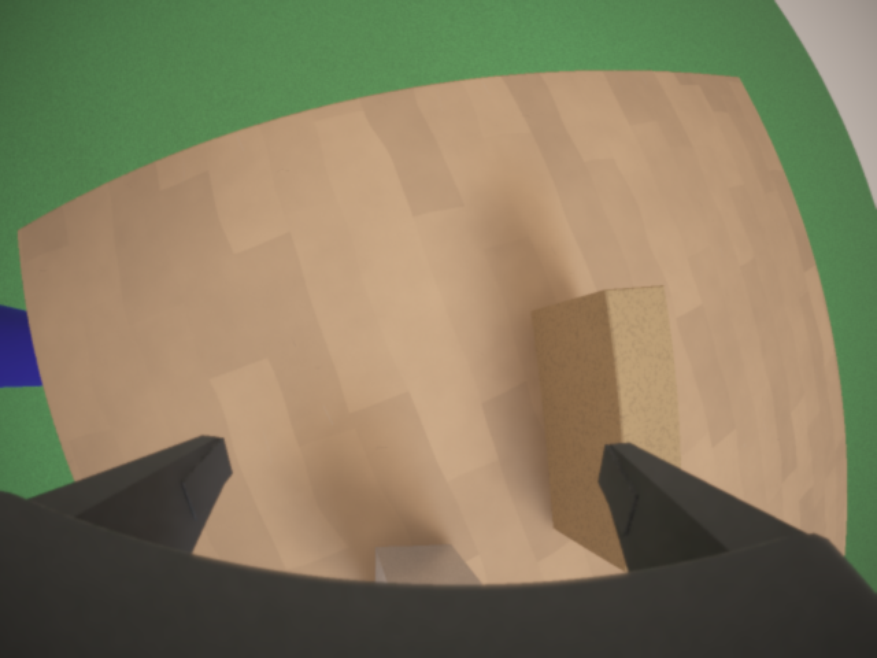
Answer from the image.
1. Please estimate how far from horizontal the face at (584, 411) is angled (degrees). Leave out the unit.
90
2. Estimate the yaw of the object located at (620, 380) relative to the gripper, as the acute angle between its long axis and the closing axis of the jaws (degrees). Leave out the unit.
83
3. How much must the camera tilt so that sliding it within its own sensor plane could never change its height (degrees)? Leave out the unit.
16
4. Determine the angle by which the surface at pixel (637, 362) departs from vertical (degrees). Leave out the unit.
90
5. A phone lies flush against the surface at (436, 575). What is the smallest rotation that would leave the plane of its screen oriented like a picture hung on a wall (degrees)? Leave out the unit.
0
